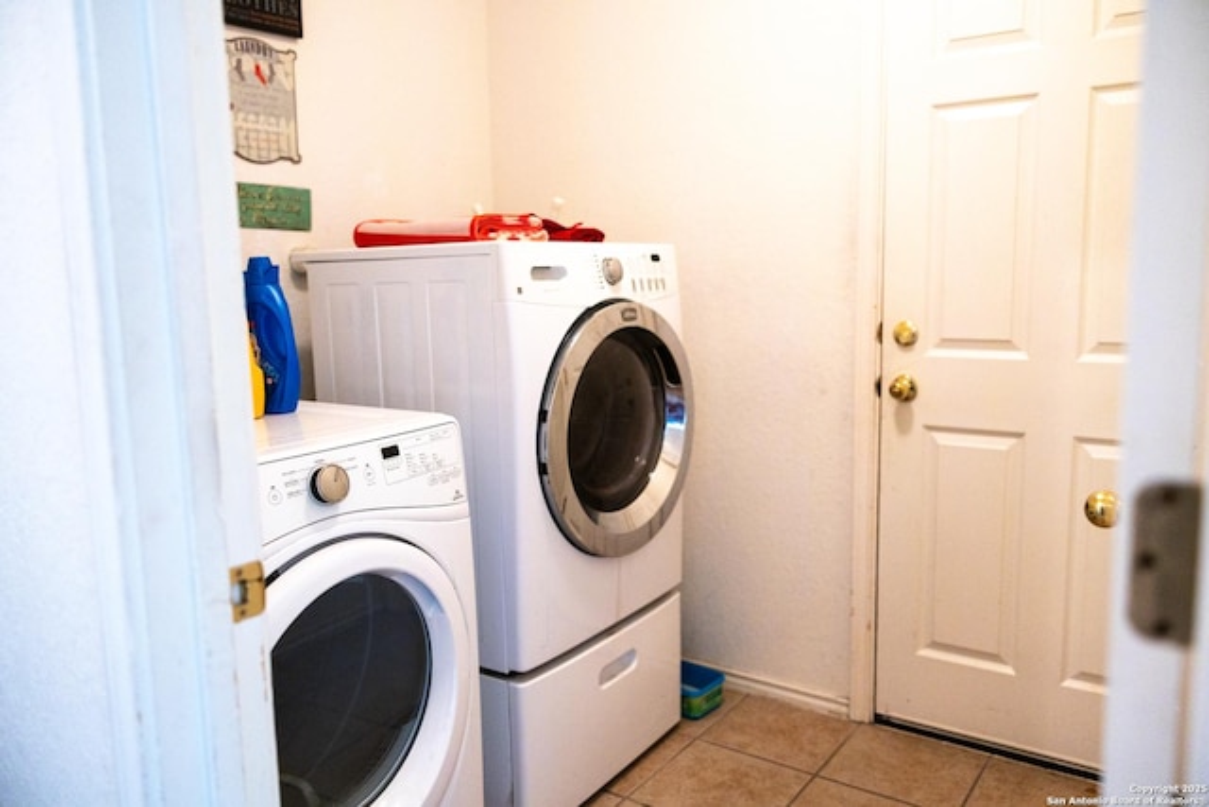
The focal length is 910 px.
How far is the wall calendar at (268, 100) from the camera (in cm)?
212.1
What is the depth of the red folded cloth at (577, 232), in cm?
215.2
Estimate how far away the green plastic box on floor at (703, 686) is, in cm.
240.6
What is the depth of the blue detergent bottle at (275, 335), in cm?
182.1
